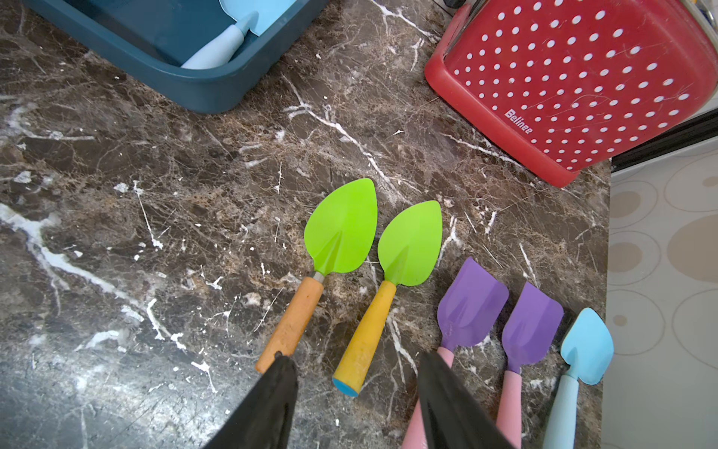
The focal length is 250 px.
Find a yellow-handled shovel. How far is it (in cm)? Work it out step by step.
Pixel: (383, 299)
Opposite edges: (360, 389), (424, 202)
Apparent size = √((424 − 360)² + (389 − 202)²) = 198 px
True size ≈ 19.5 cm
Distance = focal length × true size ÷ apparent size = 250 × 19.5 ÷ 198 = 24.6 cm
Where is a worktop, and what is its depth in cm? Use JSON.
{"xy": [175, 232], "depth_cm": 22.6}
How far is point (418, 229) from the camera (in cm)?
29.8
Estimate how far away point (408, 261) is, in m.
0.291
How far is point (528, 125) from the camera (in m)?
0.337
